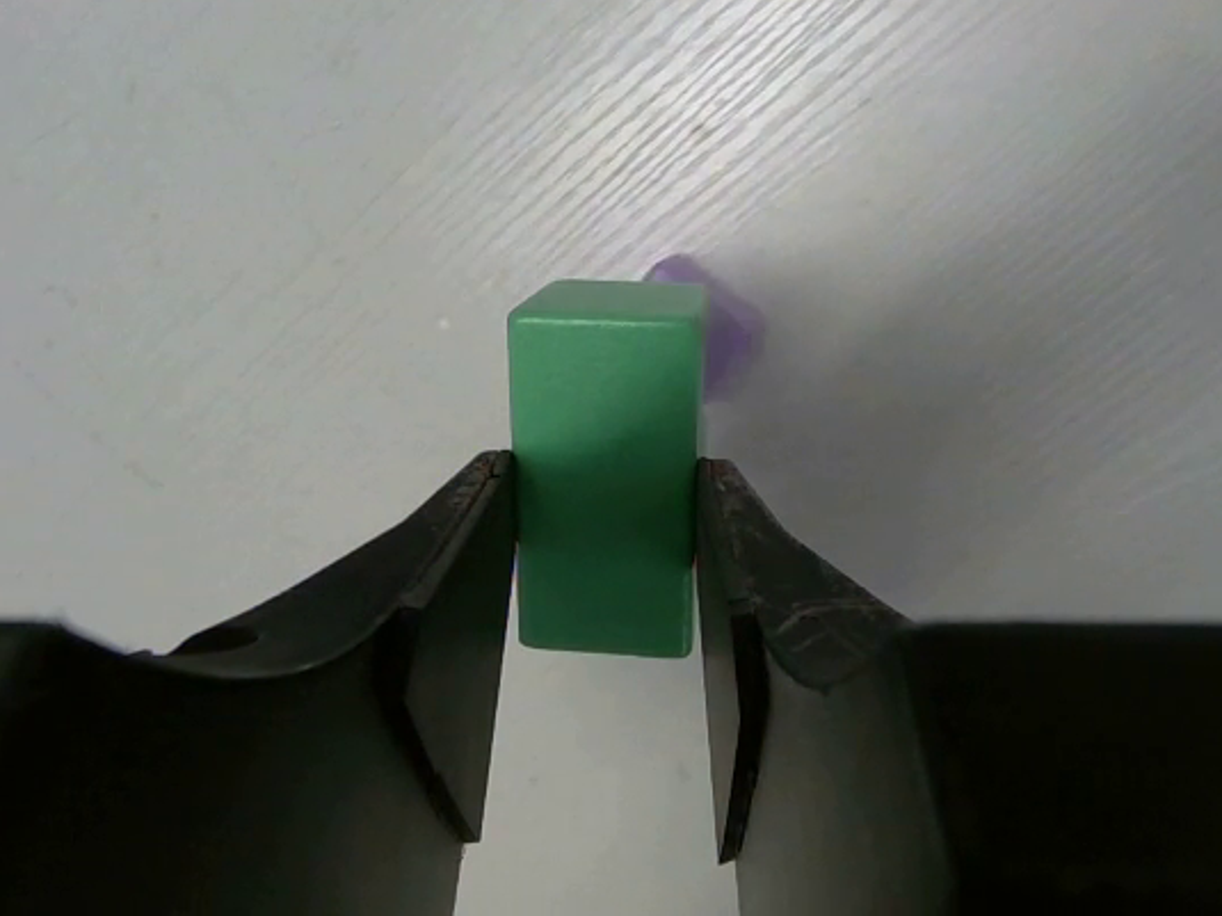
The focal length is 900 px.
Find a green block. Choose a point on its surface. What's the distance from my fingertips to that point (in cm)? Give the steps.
Where the fingertips would meet: pixel (606, 477), depth ≈ 14.9 cm
Green block: pixel (601, 350), depth ≈ 13.2 cm
Ahead = object depth - fingertip depth = 13.2 - 14.9 = -1.7 cm
Right of the fingertips ≈ 0.0 cm
Down from the fingertips ≈ -2.1 cm
Straight-line distance = sqrt(ahead^2 + right^2 + down^2) = sqrt((-1.7)^2 + 0.0^2 + (-2.1)^2) = 2.7 cm
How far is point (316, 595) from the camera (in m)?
0.087
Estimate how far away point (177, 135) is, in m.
0.263
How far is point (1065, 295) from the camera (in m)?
0.223
